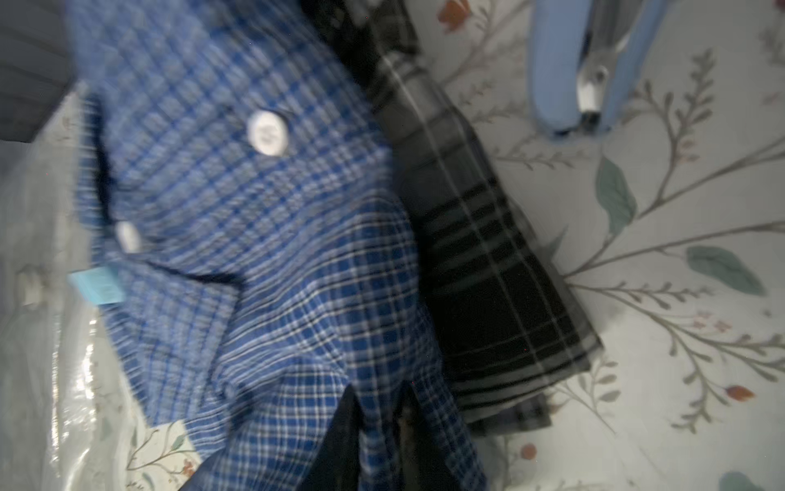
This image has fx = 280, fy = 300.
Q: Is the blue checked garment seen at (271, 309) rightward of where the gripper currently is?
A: No.
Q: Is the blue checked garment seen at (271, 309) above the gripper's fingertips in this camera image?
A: Yes.
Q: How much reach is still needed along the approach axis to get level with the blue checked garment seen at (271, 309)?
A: Around 2.5cm.
